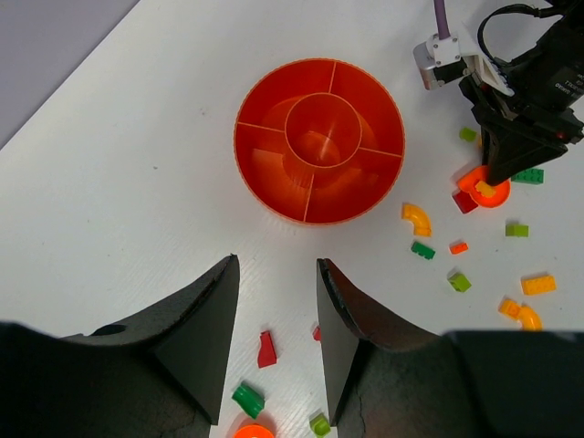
If things can only be pushed rightward in the camera's view, which of the green brick at column 536, row 178 or the central round cup at column 323, row 131 should be pushed to widen the gap between them?

The green brick.

If the green brick at column 536, row 178 and the central round cup at column 323, row 131 swapped places, on which side of the green brick at column 536, row 178 would the central round cup at column 323, row 131 then be in the image, left or right?

Right.

